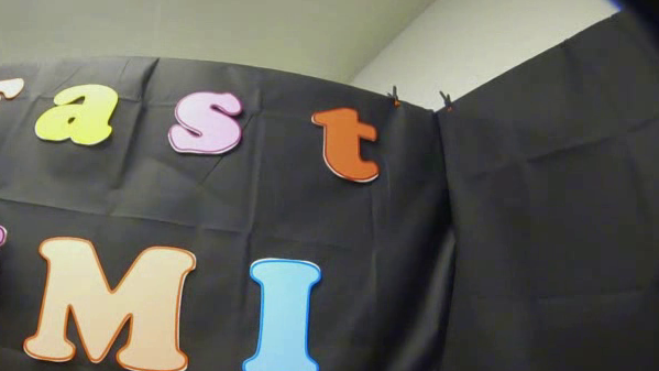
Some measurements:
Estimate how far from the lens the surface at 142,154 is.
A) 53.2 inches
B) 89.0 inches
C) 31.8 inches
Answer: C
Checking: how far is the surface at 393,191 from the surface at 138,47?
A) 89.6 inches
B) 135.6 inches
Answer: A
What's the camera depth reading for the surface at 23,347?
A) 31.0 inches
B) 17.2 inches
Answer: B
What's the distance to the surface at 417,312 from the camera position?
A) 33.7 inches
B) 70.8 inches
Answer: A
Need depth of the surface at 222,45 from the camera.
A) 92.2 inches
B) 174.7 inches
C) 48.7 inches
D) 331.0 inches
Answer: A
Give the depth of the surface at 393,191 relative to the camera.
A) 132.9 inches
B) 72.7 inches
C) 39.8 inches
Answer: C
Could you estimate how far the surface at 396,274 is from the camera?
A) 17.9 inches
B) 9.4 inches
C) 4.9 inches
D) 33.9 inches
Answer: D
